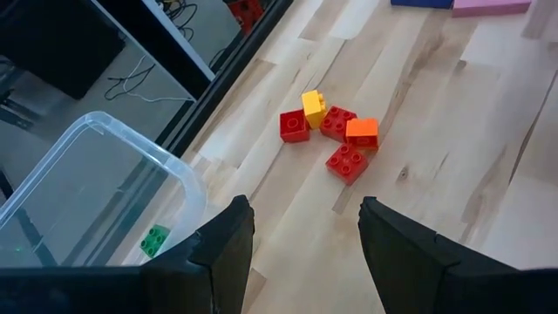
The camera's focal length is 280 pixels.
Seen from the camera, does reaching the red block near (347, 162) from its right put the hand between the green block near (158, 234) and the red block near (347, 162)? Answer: no
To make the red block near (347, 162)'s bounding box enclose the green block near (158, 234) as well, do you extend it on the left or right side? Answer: left
